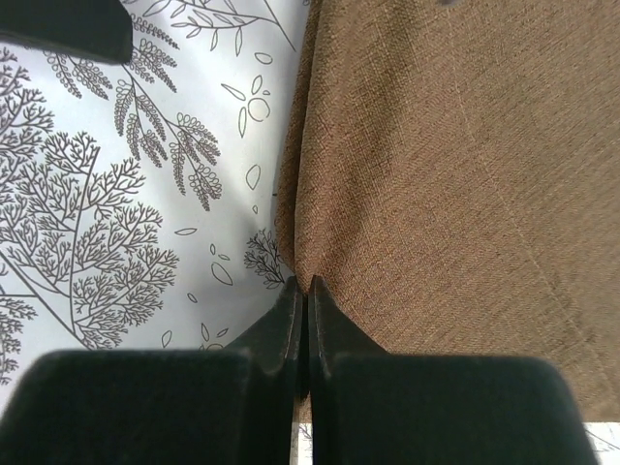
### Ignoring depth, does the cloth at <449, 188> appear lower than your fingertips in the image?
No.

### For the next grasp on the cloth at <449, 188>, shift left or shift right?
Easy: right.

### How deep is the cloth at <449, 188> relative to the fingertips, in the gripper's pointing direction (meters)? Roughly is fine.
I'd say 0.04 m.

